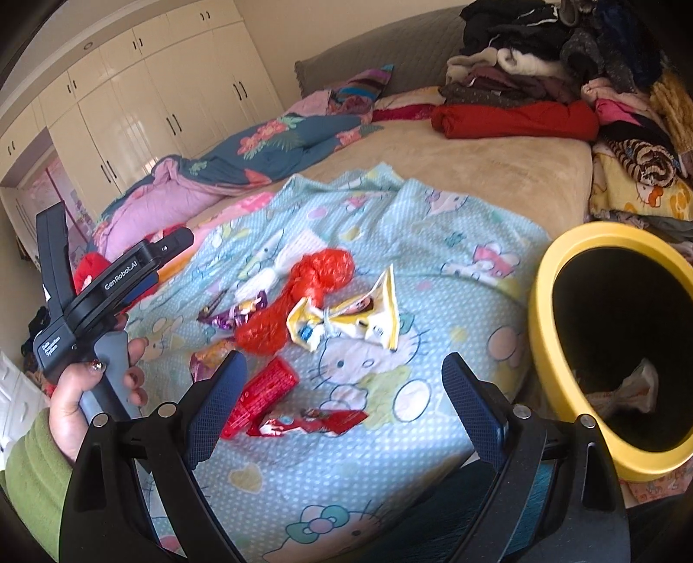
Say the depth of the red foil wrapper seen at 316,422. In centimeters, please.
~18.7 centimetres.

Find the distance between the red box seen at 264,392 and the camera. In centimeters, please.
~20.0 centimetres.

Tell me the distance from the viewpoint to the yellow bin seen at 550,346. In centimeters, please.
~13.9 centimetres.

What's the length of the vector from the yellow bin seen at 550,346 to the knotted yellow-white wrapper seen at 346,321 in centimeters?
~16.8 centimetres.

what is the distance from camera to the white tissue twist seen at 268,273 minus the distance to the knotted yellow-white wrapper seen at 346,321
In centimeters, please.
~9.7 centimetres.

More than 40 centimetres between the camera and the crumpled red plastic bag seen at 274,320? True or false?
False.

Tell me the depth offset from the spot at 364,479 to the light blue cartoon-print sheet seen at 454,277. In centimeters, please.
~9.9 centimetres.

The red foil wrapper seen at 316,422 from the spot at 263,280, distance in centimeters?
~19.4 centimetres.

